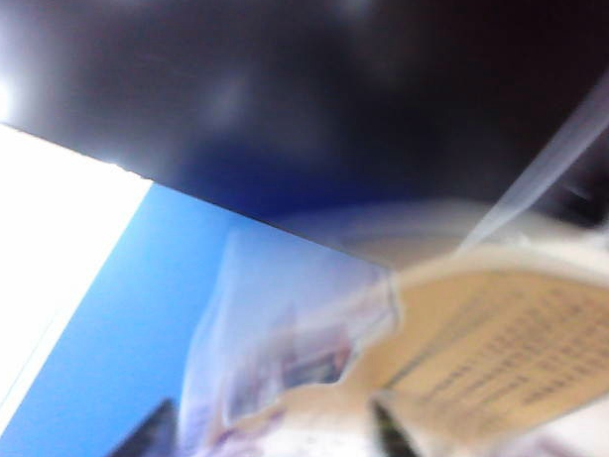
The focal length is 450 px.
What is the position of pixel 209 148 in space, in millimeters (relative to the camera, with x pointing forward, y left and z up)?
(233, 49, 41)

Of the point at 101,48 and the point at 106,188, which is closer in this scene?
the point at 101,48

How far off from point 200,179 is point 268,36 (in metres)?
0.103

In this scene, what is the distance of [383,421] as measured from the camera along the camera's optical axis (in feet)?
0.291

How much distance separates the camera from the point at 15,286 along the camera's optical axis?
0.457m

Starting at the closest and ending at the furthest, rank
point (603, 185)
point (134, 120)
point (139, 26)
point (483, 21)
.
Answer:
point (483, 21) → point (139, 26) → point (134, 120) → point (603, 185)

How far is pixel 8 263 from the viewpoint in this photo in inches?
18.29

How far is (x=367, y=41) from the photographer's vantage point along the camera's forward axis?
0.170 metres

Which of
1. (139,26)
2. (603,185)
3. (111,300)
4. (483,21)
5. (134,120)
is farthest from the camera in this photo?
(111,300)

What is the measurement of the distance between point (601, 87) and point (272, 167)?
14.6 centimetres

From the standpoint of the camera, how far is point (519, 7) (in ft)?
0.486

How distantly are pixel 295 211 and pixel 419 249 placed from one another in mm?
75

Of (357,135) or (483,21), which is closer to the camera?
(483,21)

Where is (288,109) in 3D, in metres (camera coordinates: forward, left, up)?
(0.202, 0.007, 0.053)

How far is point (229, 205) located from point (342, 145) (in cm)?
8.8

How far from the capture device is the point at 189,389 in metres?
0.457

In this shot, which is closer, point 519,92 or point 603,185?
point 519,92

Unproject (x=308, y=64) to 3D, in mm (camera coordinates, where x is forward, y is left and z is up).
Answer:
(182, -2, 66)

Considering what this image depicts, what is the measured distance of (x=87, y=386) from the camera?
0.440 m

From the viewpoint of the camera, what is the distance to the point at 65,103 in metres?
0.235

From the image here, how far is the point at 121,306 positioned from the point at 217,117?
32.8cm

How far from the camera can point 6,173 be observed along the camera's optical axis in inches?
19.57

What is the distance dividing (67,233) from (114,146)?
284 mm
